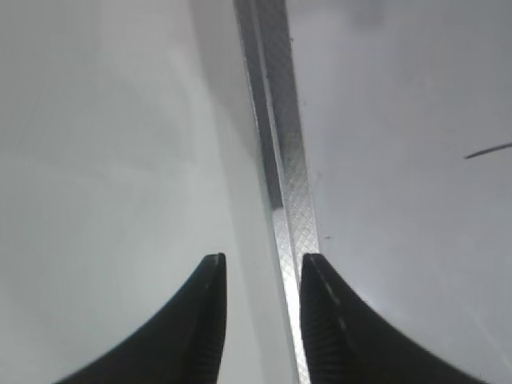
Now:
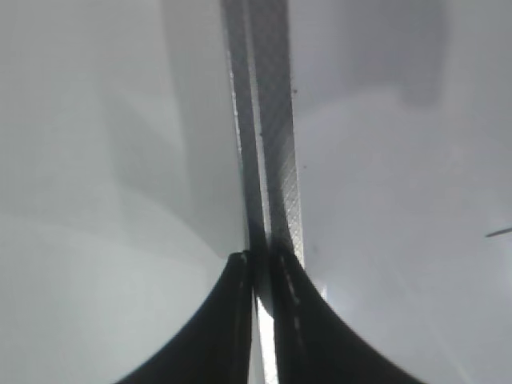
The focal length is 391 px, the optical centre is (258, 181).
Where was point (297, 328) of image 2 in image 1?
on the gripper
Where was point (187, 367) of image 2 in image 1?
on the gripper
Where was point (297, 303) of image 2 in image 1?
on the gripper
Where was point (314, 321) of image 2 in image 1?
on the gripper
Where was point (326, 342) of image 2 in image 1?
on the gripper
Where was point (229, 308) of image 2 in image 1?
on the gripper
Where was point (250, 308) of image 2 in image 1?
on the gripper
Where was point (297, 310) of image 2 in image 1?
on the gripper
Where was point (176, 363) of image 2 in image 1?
on the gripper
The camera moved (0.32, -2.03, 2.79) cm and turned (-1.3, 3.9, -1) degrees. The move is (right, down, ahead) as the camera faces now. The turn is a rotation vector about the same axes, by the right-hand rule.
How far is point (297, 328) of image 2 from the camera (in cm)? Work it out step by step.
Match in image 1: it moves with the camera, so can't triangulate
Estimated depth ≈ 7.9 cm
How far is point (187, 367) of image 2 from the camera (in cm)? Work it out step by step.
Match in image 1: it moves with the camera, so can't triangulate
Estimated depth ≈ 6.5 cm
